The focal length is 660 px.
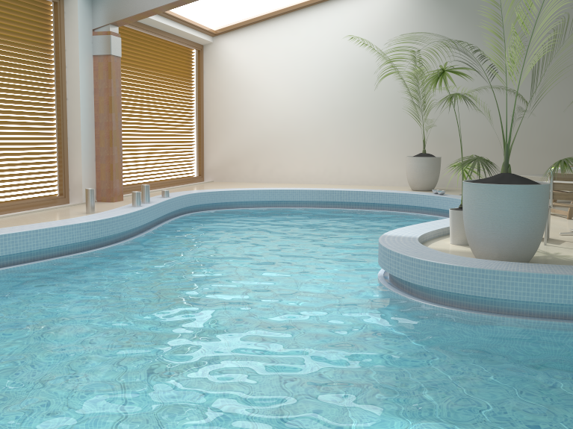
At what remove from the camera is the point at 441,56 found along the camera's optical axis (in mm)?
13278

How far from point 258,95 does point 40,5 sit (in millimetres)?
5810

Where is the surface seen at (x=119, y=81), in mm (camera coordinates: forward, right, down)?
(9980, -2530, -2019)

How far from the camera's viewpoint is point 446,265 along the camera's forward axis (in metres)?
4.87

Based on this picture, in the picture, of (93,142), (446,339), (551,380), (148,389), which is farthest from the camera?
(93,142)

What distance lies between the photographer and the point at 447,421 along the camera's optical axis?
295cm

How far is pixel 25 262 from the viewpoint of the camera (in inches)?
255

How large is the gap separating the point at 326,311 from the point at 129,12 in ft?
21.4

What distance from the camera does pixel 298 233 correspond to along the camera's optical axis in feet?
28.3

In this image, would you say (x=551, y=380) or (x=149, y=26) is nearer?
(x=551, y=380)

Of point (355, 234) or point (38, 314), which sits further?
point (355, 234)

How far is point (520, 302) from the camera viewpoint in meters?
4.73

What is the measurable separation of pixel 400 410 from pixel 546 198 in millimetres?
2742

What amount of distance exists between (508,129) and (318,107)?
151 inches

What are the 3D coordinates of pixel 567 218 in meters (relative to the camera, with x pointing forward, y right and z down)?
(8.31, 3.48, 0.05)

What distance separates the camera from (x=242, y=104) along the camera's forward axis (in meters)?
14.4

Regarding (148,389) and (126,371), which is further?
(126,371)

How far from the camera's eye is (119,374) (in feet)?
11.4

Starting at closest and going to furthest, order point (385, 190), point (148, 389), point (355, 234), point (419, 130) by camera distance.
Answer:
point (148, 389) < point (355, 234) < point (385, 190) < point (419, 130)

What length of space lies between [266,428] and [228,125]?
478 inches

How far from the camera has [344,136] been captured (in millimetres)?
13944

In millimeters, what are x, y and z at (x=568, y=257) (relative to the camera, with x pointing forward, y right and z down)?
(5613, 2355, 362)

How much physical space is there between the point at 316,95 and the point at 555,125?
475 centimetres
